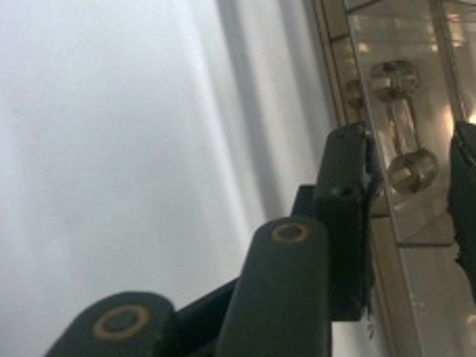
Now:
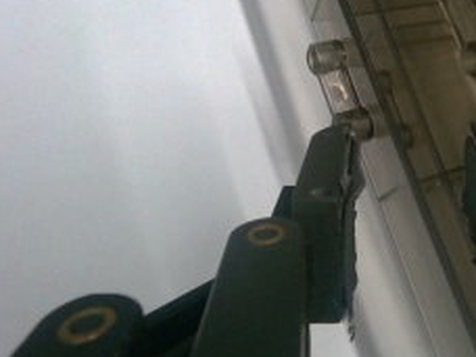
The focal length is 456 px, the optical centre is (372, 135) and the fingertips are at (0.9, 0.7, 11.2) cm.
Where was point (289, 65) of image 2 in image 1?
[261, 67]
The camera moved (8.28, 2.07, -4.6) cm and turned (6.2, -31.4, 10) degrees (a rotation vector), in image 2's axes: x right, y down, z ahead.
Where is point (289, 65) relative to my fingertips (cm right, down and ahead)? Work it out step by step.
Same point in image 1: (261, 67)
Lens distortion: small
Corrected for the turn = (261, 67) rotated by (-6.2, 31.4, -10) degrees = (510, 115)
Disparity in x = 510 - 289 = 221 px
Pixels from centre = 510 - 372 = 138 px
Depth = (focal length * move right - pixels from centre * move ahead) / disparity = (456 * 8.28 - 138 * (-4.6)) / 221 = (3775.68 - (-634.8)) / 221 = 4410.48 / 221 = 20.0 cm
Right of the camera = (x - centre x) * depth / focal length = (289 - 372) * 20.0 / 456 = -3.6 cm
Down from the camera = (y - centre y) * depth / focal length = (65 - 135) * 20.0 / 456 = -3.1 cm
Offset = (right, down, depth) - fingertips = (-3.6, -3.1, 20.0) - (0.9, 0.7, 11.2) = (-4.5, -3.8, 8.8) cm
If I closed now, would that point be between the fingertips? no
